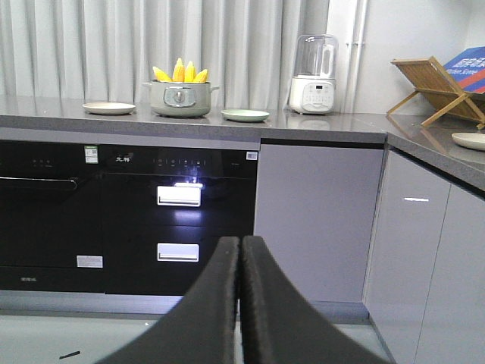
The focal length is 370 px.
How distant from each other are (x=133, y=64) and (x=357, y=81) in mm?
1157

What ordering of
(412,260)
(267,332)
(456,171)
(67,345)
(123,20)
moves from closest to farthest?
(267,332)
(456,171)
(412,260)
(67,345)
(123,20)

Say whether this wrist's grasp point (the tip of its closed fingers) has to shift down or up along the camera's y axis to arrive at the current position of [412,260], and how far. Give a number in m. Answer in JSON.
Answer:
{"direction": "down", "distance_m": 0.249}

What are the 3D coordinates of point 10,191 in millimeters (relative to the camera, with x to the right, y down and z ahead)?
(-867, 81, 1409)

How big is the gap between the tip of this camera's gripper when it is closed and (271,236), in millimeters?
1394

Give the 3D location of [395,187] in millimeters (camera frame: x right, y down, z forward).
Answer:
(526, 62, 1301)

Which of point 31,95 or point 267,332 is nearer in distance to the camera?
point 267,332

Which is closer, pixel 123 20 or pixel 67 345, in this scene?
pixel 67 345

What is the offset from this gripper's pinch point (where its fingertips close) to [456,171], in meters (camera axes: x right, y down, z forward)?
(0.537, -0.025, 0.834)

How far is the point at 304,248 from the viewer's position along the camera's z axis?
1.507 m

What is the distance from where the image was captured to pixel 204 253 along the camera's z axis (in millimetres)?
1512

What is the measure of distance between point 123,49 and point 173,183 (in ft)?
2.867

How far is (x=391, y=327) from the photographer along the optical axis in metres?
1.297

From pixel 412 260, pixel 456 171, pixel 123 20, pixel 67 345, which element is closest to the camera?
pixel 456 171

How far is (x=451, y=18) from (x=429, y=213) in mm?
1279

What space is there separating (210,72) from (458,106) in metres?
1.153

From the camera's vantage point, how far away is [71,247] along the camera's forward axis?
1483 mm

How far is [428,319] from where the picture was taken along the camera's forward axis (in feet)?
3.466

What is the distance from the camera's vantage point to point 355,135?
1378 millimetres

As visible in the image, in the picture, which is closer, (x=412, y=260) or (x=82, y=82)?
(x=412, y=260)

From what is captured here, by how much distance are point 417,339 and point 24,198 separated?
4.672 feet

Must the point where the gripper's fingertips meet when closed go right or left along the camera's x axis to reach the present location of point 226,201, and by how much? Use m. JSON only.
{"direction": "left", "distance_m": 0.067}

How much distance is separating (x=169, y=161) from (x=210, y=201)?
21.6cm

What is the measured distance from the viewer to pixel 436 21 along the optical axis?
187.2cm

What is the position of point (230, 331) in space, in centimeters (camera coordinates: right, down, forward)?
(-0.2, 2.9, 6.8)

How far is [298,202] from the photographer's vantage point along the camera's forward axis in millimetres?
1452

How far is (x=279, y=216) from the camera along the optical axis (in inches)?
57.76
